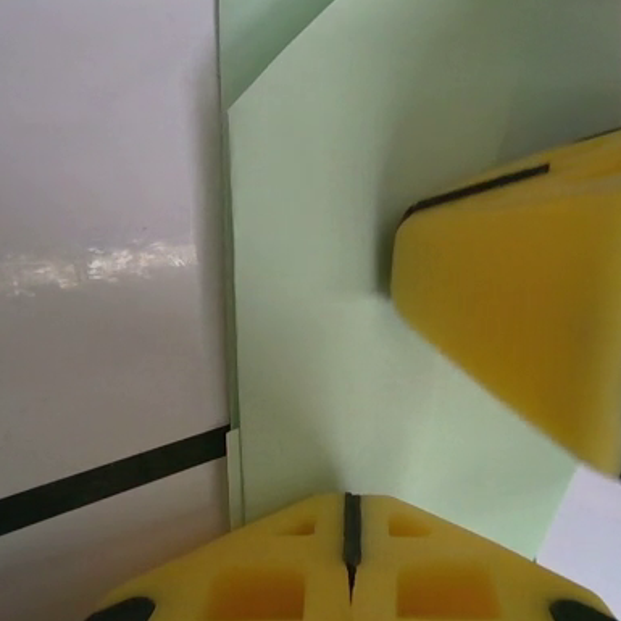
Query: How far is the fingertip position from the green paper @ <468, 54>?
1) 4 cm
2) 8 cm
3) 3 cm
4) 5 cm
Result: 2
